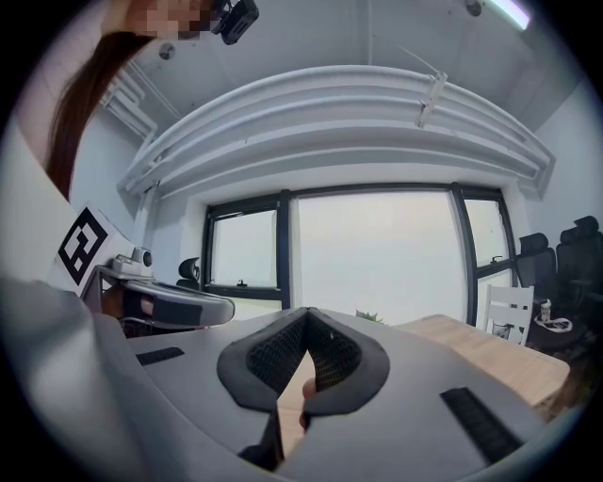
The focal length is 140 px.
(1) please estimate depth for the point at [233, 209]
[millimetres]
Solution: Looks like 1345 millimetres.
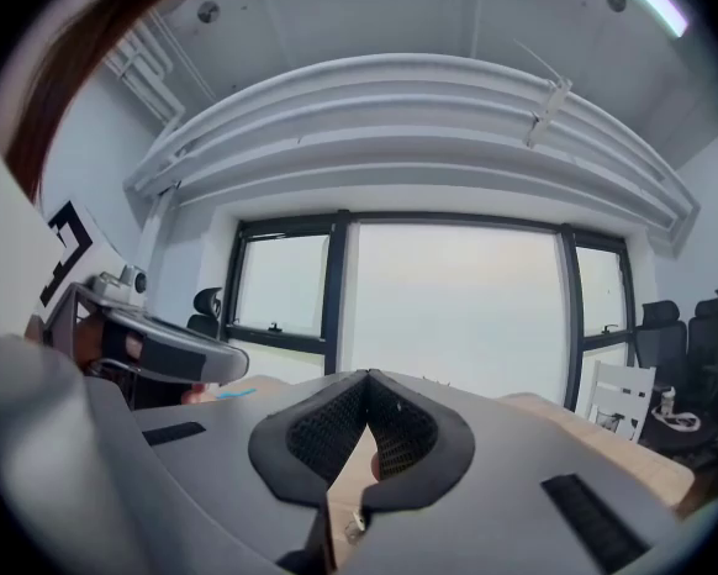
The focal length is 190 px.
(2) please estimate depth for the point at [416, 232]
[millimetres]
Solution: Looks like 1192 millimetres.
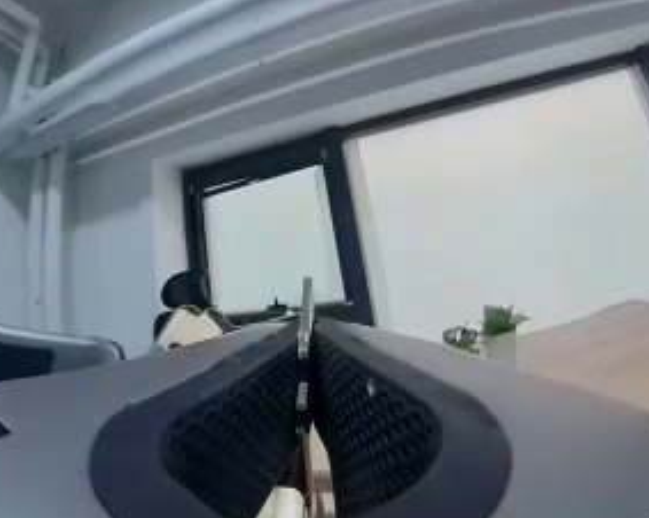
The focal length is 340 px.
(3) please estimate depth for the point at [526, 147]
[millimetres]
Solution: Looks like 1466 millimetres.
